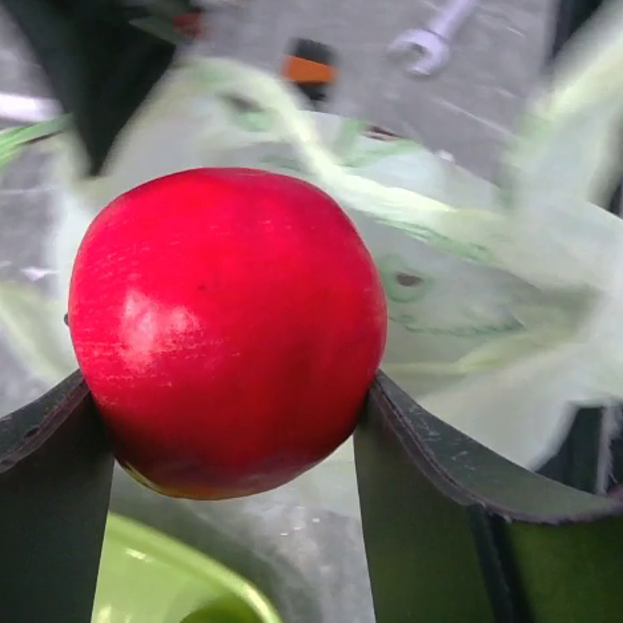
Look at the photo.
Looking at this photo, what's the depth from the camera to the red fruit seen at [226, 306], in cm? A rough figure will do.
About 11 centimetres.
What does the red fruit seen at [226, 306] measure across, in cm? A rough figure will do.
About 7 centimetres.
